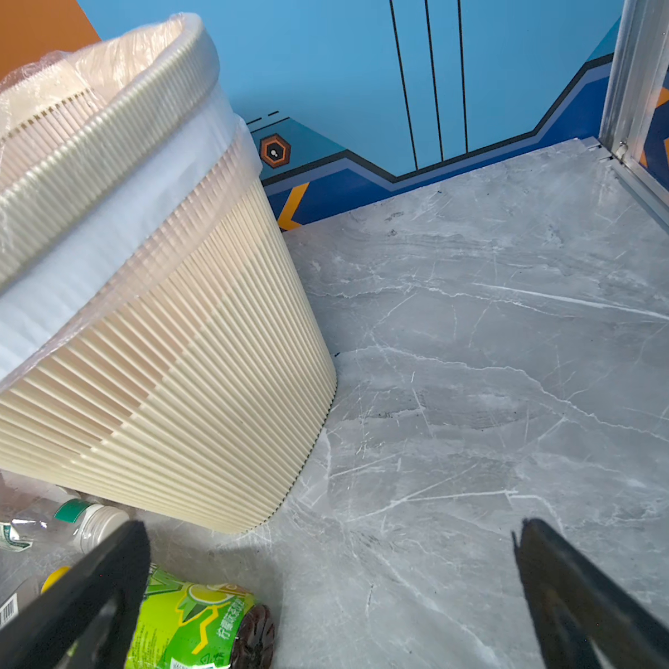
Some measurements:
the cream slotted bin at (164, 410) sideways distance from gripper (millimetres)	left 89
the cream slotted bin at (164, 410) approach depth from the gripper tips (millimetres)	103
